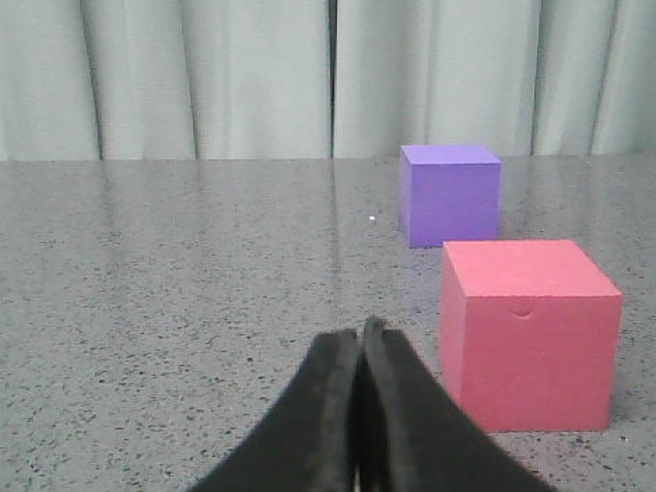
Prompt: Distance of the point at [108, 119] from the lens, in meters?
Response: It's about 0.724 m away.

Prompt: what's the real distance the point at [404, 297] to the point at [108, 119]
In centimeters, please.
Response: They're about 45.6 cm apart.

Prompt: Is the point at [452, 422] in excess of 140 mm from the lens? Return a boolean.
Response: False

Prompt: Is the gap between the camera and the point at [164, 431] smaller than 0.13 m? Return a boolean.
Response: False

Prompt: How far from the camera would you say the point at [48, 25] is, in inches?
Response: That's 26.6 in.

